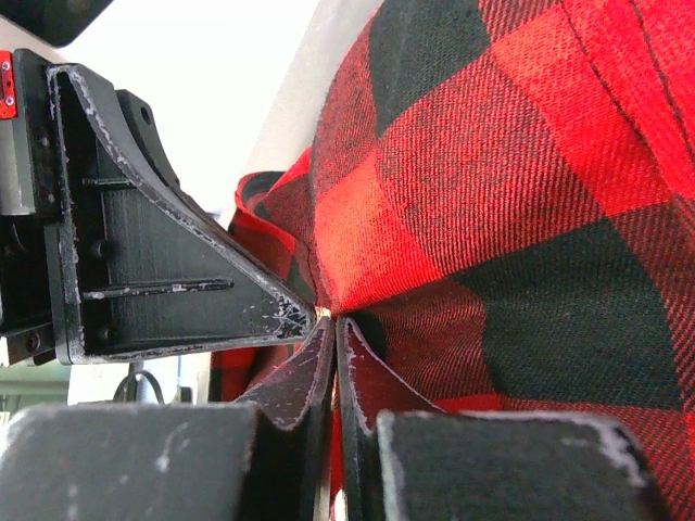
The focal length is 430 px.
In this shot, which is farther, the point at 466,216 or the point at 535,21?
the point at 466,216

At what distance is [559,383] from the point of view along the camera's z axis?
8.9cm

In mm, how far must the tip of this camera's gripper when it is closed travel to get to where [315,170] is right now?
54

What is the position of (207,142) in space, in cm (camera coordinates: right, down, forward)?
(-13.6, -11.8, 41.3)

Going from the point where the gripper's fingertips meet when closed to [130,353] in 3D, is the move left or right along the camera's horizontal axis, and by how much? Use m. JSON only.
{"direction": "left", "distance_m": 0.073}

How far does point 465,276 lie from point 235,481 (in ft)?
0.269

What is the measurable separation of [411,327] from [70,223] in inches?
4.63

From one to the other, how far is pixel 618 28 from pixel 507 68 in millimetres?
19

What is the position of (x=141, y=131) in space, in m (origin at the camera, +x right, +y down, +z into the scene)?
(-0.082, -0.053, 0.168)

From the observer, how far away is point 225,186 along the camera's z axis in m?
0.454

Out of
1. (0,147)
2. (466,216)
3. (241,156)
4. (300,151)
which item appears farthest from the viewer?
(241,156)

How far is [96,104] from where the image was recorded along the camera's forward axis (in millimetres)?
141

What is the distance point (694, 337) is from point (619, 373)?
14mm

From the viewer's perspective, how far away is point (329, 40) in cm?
23.7

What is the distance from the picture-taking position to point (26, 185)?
0.431 feet

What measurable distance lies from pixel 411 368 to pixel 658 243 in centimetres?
7.4

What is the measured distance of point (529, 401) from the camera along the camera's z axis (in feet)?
0.312

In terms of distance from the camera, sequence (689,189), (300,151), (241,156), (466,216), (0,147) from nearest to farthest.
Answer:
(689,189), (466,216), (0,147), (300,151), (241,156)

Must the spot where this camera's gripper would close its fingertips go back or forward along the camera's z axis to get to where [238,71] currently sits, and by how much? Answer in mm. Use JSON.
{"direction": "forward", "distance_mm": 202}

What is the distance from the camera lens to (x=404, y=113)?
0.100 metres

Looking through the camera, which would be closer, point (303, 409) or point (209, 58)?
point (303, 409)

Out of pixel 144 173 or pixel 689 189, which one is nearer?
pixel 689 189

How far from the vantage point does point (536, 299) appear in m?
0.094

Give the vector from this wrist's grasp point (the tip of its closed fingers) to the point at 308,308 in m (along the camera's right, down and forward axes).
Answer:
(-0.011, -0.003, 0.012)

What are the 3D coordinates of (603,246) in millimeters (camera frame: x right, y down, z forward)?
(49, -3, 80)

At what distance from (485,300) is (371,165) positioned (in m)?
0.046

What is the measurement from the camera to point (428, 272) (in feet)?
0.359
